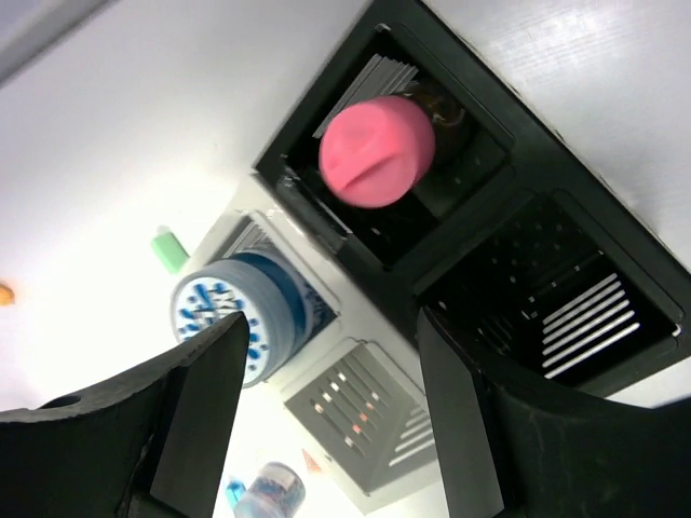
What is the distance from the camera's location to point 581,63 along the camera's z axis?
0.25 m

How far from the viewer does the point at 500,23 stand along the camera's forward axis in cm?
26.2

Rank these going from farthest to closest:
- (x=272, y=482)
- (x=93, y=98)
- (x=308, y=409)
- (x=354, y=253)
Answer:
1. (x=272, y=482)
2. (x=93, y=98)
3. (x=308, y=409)
4. (x=354, y=253)

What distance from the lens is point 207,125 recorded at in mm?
372

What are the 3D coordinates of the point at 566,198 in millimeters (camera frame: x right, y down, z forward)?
(83, -24, 161)

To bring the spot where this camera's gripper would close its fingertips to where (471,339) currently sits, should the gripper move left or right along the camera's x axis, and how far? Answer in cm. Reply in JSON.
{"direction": "right", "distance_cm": 3.8}

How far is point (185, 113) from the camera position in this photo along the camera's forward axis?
0.38 meters

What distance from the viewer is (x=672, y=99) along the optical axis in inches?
9.47

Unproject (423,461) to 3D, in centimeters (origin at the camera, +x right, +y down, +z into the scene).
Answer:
(4.1, 10.8, 23.0)

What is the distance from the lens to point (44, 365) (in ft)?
2.02

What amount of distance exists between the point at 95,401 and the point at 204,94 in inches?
13.60

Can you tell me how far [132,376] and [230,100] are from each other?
314mm

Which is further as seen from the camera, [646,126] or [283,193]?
[646,126]

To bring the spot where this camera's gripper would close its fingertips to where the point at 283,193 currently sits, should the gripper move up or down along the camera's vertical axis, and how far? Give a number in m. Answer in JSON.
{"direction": "up", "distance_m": 0.053}

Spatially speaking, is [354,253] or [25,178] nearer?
[354,253]

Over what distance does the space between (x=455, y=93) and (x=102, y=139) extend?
397 mm

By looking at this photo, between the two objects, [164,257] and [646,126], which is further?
[164,257]

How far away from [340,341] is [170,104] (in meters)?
0.29

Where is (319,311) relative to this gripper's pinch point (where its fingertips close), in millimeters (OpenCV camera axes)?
(-10, 8, 86)

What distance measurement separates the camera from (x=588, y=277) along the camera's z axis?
26.2 cm

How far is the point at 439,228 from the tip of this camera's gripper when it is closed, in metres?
0.07

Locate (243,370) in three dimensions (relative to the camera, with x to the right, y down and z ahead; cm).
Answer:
(-3.4, 3.6, 14.0)

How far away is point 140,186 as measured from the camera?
1.397 feet

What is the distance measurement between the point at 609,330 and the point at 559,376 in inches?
1.24

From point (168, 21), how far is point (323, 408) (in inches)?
13.24

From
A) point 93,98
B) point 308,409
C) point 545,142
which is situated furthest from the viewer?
point 93,98

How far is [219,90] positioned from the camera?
1.167ft
